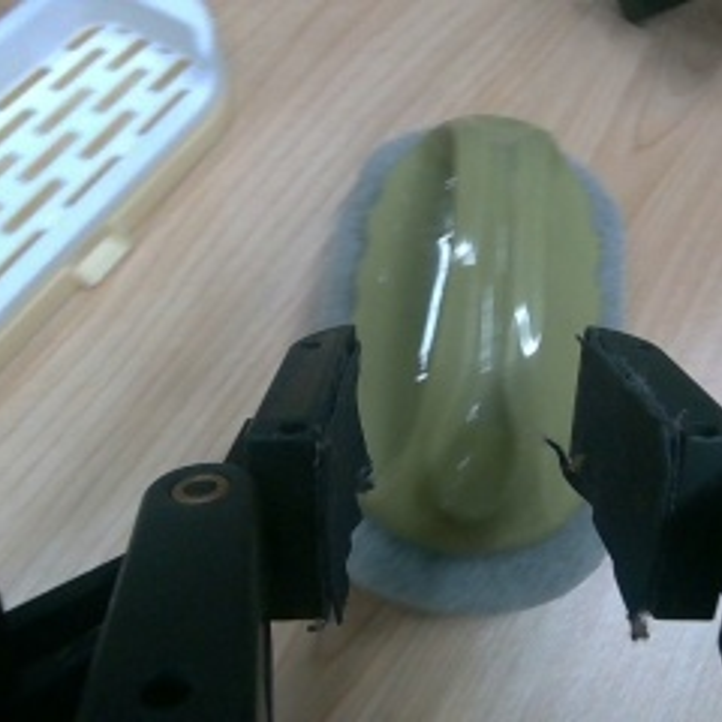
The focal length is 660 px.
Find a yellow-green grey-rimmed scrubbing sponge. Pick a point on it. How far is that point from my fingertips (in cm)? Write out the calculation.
Where the fingertips would meet: at (465, 404), depth ≈ 11.4 cm
Yellow-green grey-rimmed scrubbing sponge: at (476, 239), depth ≈ 14.4 cm
Ahead = object depth - fingertip depth = 14.4 - 11.4 = 3.0 cm
Right of the fingertips ≈ 0.5 cm
Down from the fingertips ≈ -3.4 cm
Straight-line distance = sqrt(ahead^2 + right^2 + down^2) = sqrt(3.0^2 + 0.5^2 + (-3.4)^2) = 4.6 cm
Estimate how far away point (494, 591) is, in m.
0.145
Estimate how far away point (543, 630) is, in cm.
16.0
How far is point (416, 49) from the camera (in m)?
0.236
